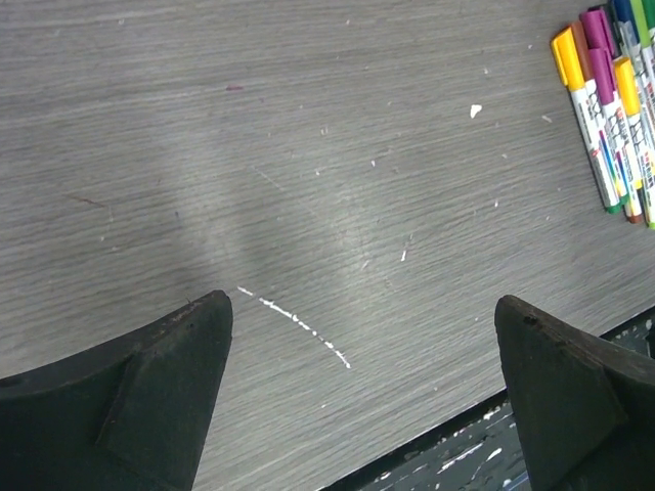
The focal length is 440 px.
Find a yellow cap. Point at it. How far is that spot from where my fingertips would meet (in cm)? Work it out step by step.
Where the fingertips would meet: at (361, 301), depth ≈ 14.9 cm
Yellow cap: at (563, 46), depth ≈ 30.6 cm
Forward = object depth − fingertip depth = 30.6 − 14.9 = 15.7 cm
Right of the fingertips ≈ 13.8 cm
Down from the fingertips ≈ -15.9 cm
Total distance = √(forward² + right² + down²) = √(15.7² + 13.8² + (-15.9)²) = 26.3 cm
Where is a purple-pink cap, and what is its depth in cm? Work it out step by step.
Position in the image: (600, 56)
Edge pixels: (598, 49), (610, 102)
Size in the image = √((610 − 598)² + (102 − 49)²) = 54 px
Real size ≈ 3.8 cm
Distance = focal length × real size ÷ size in the image = 440 × 3.8 ÷ 54 = 31.0 cm
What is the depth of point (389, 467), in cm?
27.3
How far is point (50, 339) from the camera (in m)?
0.191
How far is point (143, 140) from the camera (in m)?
0.202
